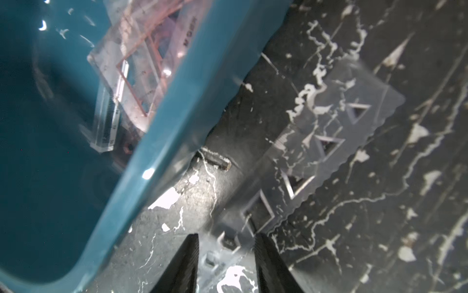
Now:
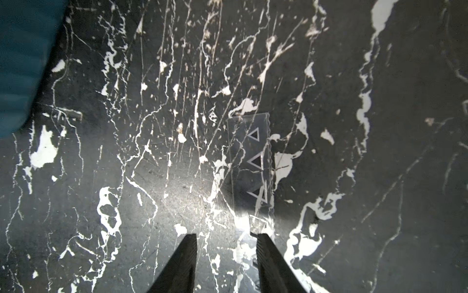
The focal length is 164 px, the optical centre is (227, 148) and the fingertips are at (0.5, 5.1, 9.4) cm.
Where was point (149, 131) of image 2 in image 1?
[344, 223]
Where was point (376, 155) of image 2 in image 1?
out of view
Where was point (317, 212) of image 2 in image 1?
out of view
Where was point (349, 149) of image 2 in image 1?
out of view
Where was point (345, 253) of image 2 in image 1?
out of view
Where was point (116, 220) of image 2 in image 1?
out of view
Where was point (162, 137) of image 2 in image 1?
[367, 239]
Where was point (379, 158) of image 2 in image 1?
out of view
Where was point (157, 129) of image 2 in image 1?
[362, 226]
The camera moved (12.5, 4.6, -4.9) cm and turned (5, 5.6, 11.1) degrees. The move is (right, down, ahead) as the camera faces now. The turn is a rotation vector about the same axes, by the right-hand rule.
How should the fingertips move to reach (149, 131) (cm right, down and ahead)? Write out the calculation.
In image 1: (344, 223)
Lens distortion: small
With the camera's turn undone = (344, 223) rotated by (-5, -5.6, -11.1) degrees = (338, 213)
Parallax in x = 338 - 149 = 189 px
Pixels from centre = 338 - 227 = 111 px
Depth = (focal length * move right - pixels from centre * move ahead) / parallax = (164 * 12.5 - 111 * (-4.9)) / 189 = (2050 - (-543.9)) / 189 = 2593.9 / 189 = 13.7 cm
Right of the camera = (x - centre x) * depth / focal length = (149 - 227) * 13.7 / 164 = -6.5 cm
Down from the camera = (y - centre y) * depth / focal length = (131 - 148) * 13.7 / 164 = -1.4 cm
Offset = (right, down, depth) - fingertips = (-6.5, -1.4, 13.7) - (0.5, 5.1, 9.4) = (-7.0, -6.5, 4.3) cm
Would closing now pinch that exact spot? no
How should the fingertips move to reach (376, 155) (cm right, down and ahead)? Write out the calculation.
In image 1: out of view, so can't triangulate
Depth ~ 11.3 cm
Right of the camera ~ 10.4 cm
Down from the camera ~ 0.4 cm
Offset = (right, down, depth) - fingertips = (10.4, 0.4, 11.3) - (0.5, 5.1, 9.4) = (9.9, -4.7, 1.9) cm
Would closing now pinch that exact spot? no
